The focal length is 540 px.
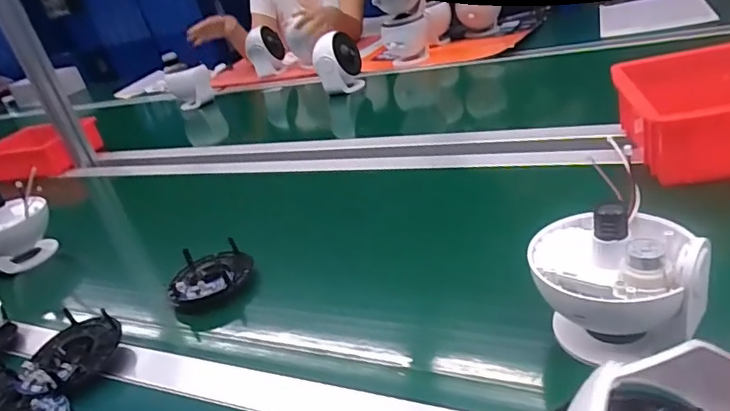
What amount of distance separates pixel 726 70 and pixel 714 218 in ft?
0.612

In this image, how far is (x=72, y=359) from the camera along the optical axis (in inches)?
21.63

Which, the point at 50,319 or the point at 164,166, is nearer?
the point at 50,319

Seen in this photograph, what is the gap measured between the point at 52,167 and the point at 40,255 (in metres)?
0.337

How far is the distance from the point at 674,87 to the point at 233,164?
0.935m

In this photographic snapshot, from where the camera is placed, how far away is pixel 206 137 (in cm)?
148.2

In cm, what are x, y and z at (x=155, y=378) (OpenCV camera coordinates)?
(-51.0, 42.2, 131.8)

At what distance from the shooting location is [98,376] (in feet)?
1.660

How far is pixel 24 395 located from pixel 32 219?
0.367m

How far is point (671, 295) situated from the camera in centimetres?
35.9

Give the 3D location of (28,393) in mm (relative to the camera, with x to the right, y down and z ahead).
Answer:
(-318, 177, 510)

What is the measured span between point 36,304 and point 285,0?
46.12 inches

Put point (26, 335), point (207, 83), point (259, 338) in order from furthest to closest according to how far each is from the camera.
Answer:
1. point (207, 83)
2. point (26, 335)
3. point (259, 338)

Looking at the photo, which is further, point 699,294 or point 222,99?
point 222,99

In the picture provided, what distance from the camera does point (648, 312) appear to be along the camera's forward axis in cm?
36.5

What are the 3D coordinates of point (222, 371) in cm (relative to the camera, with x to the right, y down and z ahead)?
(-37.0, 43.0, 140.1)

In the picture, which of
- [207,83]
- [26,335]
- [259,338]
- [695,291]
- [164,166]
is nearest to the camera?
[695,291]

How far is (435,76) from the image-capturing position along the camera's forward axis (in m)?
1.345

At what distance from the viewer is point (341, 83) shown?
1197 mm

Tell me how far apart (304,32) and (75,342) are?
3.276ft

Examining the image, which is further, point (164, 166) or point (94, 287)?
point (164, 166)

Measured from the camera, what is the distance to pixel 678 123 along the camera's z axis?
0.567 m

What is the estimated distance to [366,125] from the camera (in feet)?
4.193
